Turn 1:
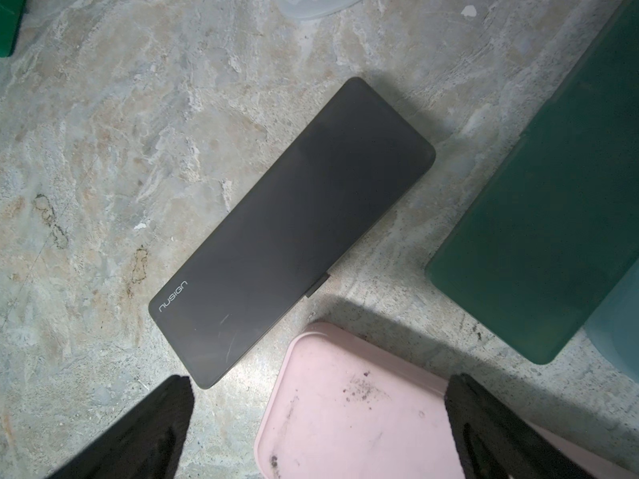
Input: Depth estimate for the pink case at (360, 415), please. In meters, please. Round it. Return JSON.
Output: {"result_m": 0.15}
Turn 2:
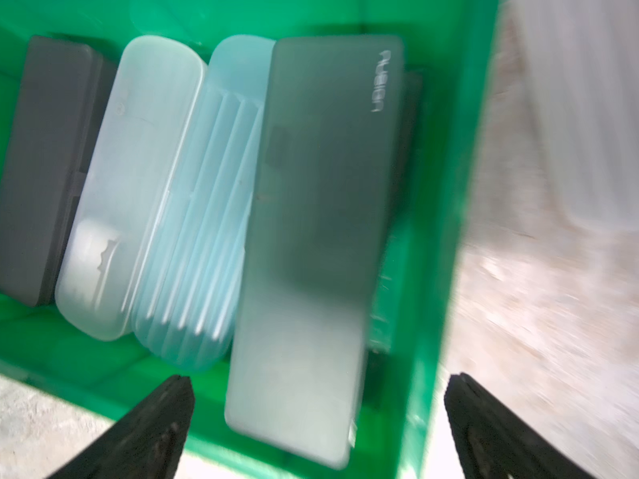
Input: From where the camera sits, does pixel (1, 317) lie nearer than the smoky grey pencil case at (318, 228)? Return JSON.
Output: {"result": false}
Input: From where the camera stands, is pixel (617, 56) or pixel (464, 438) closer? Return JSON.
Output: {"result": "pixel (464, 438)"}
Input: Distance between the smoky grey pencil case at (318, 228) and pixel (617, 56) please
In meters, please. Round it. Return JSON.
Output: {"result_m": 0.20}
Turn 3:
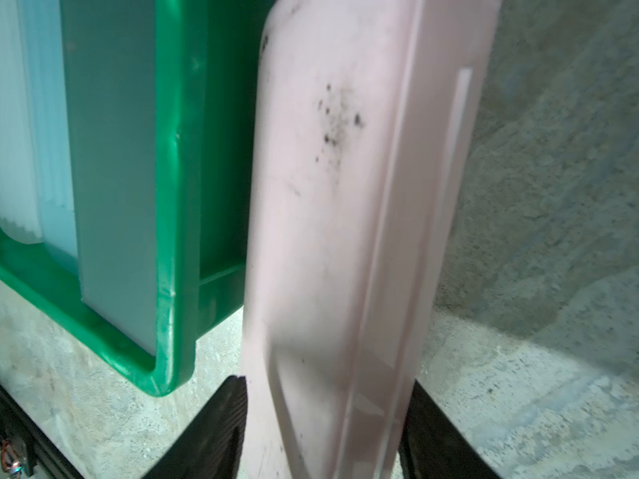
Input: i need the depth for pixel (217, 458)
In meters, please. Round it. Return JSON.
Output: {"result_m": 0.07}
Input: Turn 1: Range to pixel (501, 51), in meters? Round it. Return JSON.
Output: {"result_m": 0.17}
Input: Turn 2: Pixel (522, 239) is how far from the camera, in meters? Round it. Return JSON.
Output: {"result_m": 0.18}
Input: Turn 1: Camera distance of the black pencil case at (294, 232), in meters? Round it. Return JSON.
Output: {"result_m": 0.16}
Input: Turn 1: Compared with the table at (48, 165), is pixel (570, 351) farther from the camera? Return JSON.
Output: {"result": false}
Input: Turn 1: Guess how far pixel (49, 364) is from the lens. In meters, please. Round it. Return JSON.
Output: {"result_m": 0.22}
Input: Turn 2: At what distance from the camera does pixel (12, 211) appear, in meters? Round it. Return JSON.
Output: {"result_m": 0.21}
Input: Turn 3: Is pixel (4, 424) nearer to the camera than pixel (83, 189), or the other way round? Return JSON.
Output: {"result": "pixel (83, 189)"}
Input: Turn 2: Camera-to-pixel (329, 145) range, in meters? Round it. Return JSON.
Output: {"result_m": 0.14}
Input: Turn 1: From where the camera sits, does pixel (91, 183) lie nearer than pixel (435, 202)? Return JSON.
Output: {"result": false}
